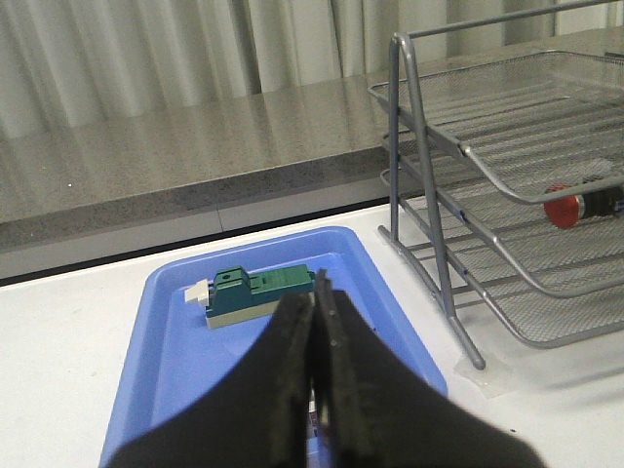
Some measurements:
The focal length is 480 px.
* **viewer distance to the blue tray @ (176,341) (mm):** 510
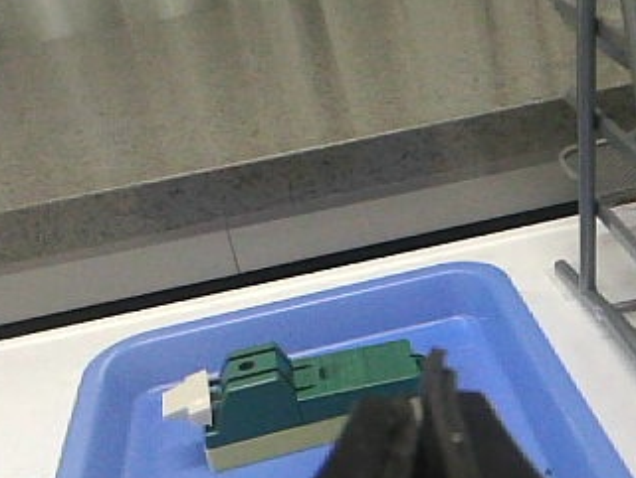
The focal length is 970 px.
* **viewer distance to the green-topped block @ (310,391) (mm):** 521
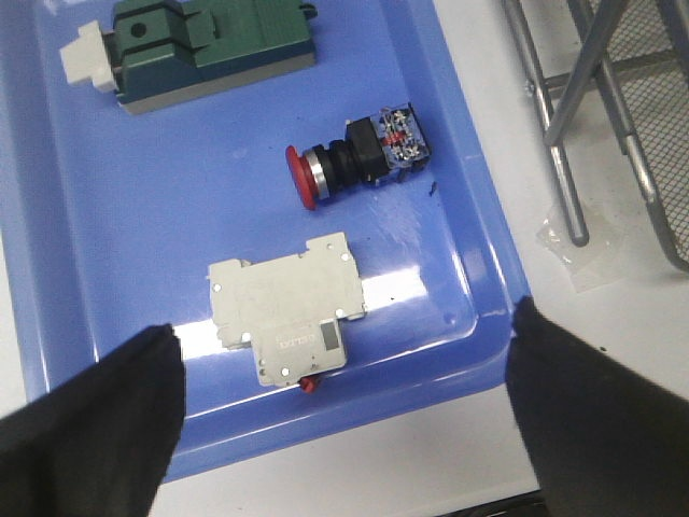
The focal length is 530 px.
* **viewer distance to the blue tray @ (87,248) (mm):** 315
